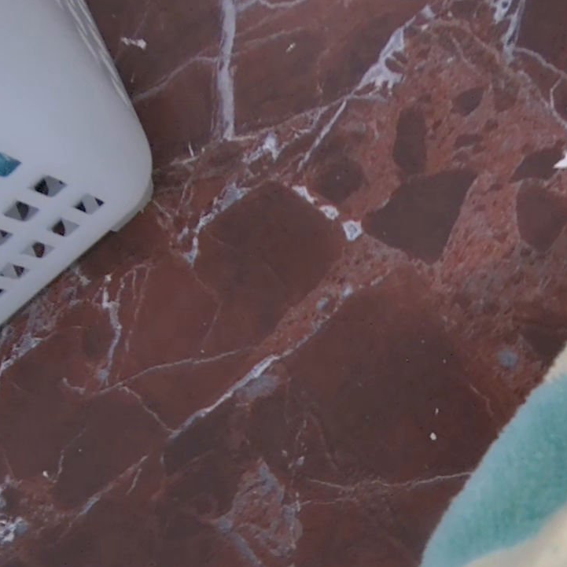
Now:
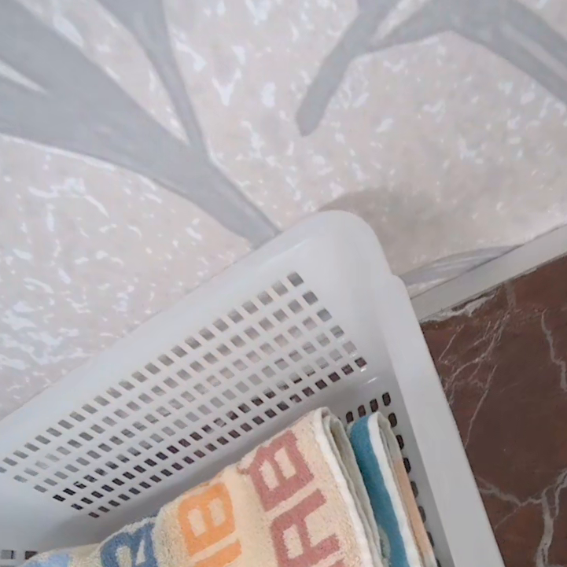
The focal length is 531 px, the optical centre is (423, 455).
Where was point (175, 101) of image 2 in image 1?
out of view
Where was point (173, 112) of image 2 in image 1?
out of view
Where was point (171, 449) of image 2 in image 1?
out of view
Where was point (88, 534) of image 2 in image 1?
out of view
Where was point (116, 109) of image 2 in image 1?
out of view
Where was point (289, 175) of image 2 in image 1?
out of view
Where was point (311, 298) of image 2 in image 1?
out of view
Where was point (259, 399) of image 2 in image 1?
out of view
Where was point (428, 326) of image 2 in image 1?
out of view
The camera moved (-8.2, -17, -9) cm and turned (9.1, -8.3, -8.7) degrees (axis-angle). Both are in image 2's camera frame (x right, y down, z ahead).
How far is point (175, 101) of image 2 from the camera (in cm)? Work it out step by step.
In image 1: out of view, so can't triangulate
Depth by eye: about 25.2 cm
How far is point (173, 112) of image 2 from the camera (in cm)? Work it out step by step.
In image 1: out of view, so can't triangulate
Depth by eye: about 25.6 cm
